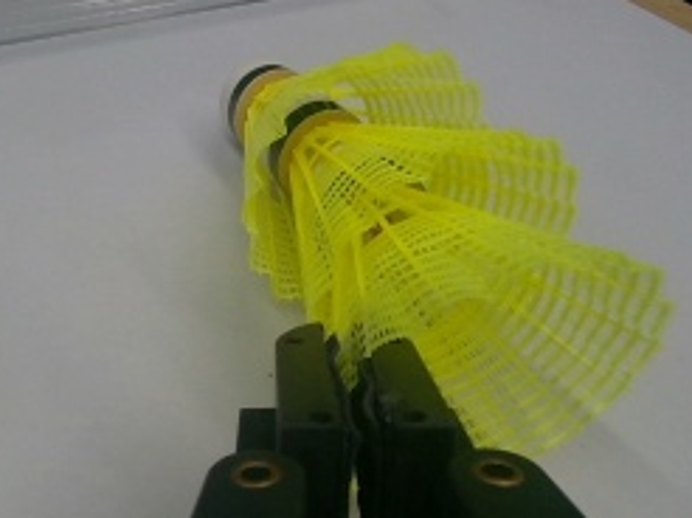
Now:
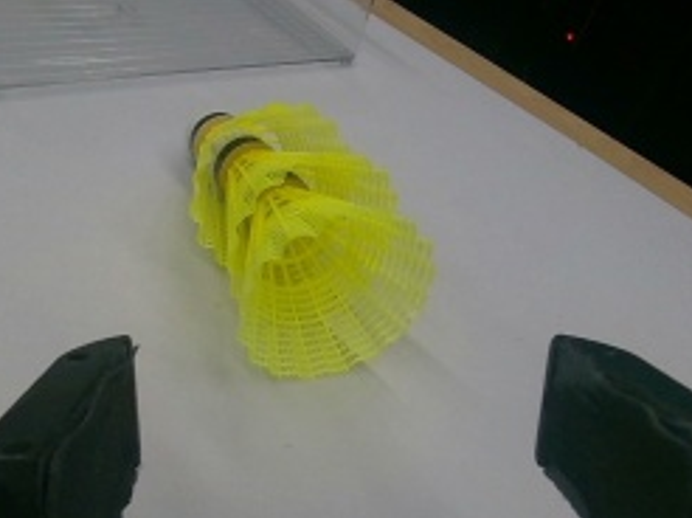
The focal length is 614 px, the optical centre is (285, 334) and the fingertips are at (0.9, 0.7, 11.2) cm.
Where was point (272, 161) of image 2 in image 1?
[364, 142]
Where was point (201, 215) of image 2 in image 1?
[253, 221]
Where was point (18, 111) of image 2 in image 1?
out of view
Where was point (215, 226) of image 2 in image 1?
[270, 237]
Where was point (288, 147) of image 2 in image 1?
[380, 118]
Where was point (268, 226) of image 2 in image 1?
[377, 256]
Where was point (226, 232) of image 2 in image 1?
[296, 251]
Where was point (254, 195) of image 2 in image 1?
[342, 197]
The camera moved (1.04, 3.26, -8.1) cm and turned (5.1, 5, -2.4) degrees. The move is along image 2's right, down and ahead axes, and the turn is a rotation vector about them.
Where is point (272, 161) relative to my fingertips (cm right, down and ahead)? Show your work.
In image 1: (364, 142)
Lens distortion: small
With the camera's turn undone = (364, 142) rotated by (-5.1, -5, 2.4) degrees = (315, 204)
Shift in x = 315 - 272 = 43 px
Pixels from centre = 315 - 285 = 30 px
Depth = (focal length * move right - pixels from centre * move ahead) / shift = (614 * 1.04 - 30 * (-8.1)) / 43 = (638.56 - (-243)) / 43 = 881.56 / 43 = 20.5 cm
Right of the camera = (x - centre x) * depth / focal length = (272 - 285) * 20.5 / 614 = -0.4 cm
Down from the camera = (y - centre y) * depth / focal length = (161 - 334) * 20.5 / 614 = -5.8 cm
Offset = (right, down, depth) - fingertips = (-0.4, -5.8, 20.5) - (0.9, 0.7, 11.2) = (-1.3, -6.5, 9.3) cm
Between the fingers? no
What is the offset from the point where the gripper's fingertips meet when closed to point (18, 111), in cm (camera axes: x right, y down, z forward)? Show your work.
In image 1: out of view, so can't triangulate
Depth ~ 27.5 cm
Right of the camera ~ -12.1 cm
Down from the camera ~ -10.1 cm
Offset = (right, down, depth) - fingertips = (-12.1, -10.1, 27.5) - (0.9, 0.7, 11.2) = (-13.0, -10.8, 16.3) cm
Between the fingers? no
